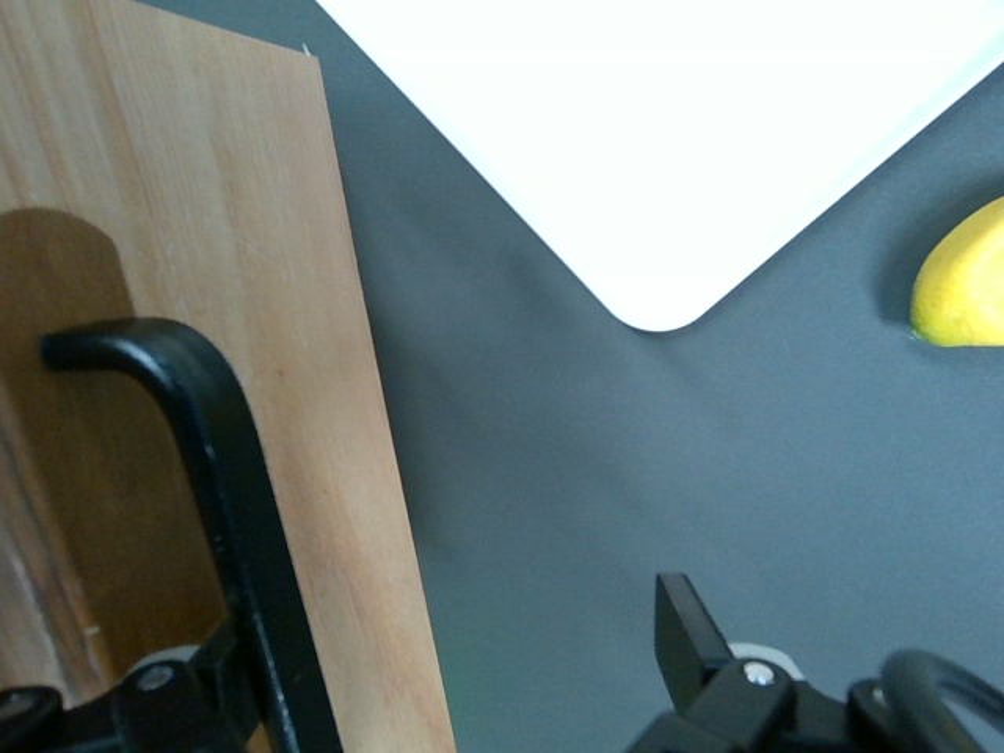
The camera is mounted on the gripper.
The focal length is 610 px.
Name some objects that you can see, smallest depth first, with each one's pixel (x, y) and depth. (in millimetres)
wooden box with handle: [154, 162]; 147 mm
yellow lemon: [957, 300]; 260 mm
white cutting board: [664, 151]; 313 mm

